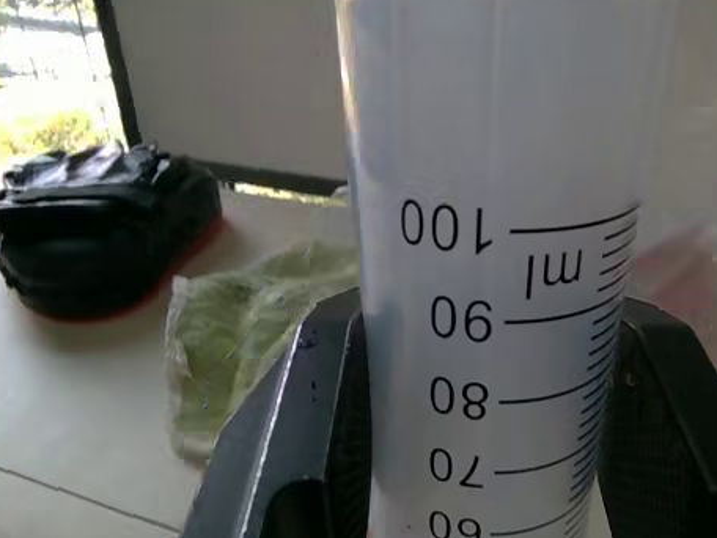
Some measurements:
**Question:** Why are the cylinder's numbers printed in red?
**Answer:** They're black, not red.

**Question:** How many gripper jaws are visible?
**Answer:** There are two gripper jaws visible.

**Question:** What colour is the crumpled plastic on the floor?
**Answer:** Yellowish green.

**Question:** what is distance of the point at (585, 364) to the camera
Answer in a sentence.
**Answer:** It's 7.0cm away.

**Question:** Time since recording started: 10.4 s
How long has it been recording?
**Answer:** 10.4 seconds.

